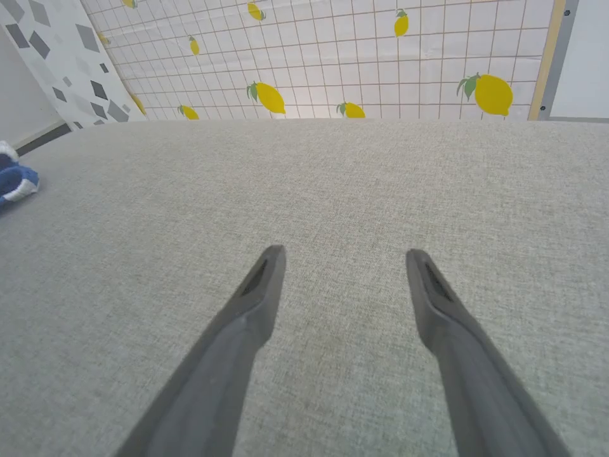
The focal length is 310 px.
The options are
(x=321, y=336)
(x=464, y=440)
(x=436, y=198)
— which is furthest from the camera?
(x=436, y=198)

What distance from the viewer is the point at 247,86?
93.2 cm

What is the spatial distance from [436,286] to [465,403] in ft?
0.11

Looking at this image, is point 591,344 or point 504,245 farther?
point 504,245

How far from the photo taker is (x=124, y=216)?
9.52 inches

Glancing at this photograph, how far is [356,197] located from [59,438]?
0.592 feet

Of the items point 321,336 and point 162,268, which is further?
point 162,268

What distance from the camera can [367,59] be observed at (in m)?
0.73

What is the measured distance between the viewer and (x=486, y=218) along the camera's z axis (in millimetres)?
161

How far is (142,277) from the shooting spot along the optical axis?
185 mm

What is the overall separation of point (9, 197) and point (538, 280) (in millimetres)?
410

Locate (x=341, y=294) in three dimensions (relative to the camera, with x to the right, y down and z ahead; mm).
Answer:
(17, 30, 145)

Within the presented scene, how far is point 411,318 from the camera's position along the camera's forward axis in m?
0.13

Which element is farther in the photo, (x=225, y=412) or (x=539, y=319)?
(x=539, y=319)

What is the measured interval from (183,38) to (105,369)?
1.01 meters

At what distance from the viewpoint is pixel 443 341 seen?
76 mm

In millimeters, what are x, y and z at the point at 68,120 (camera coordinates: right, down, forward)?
(-1052, -484, 1466)

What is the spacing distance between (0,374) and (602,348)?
0.858ft

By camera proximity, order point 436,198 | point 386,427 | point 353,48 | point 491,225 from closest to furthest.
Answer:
point 386,427, point 491,225, point 436,198, point 353,48

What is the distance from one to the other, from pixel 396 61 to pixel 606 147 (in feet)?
1.99

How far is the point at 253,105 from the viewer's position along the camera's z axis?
966 millimetres

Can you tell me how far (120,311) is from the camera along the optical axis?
0.17m

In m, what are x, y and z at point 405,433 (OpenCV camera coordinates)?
(0.033, 0.067, 0.100)
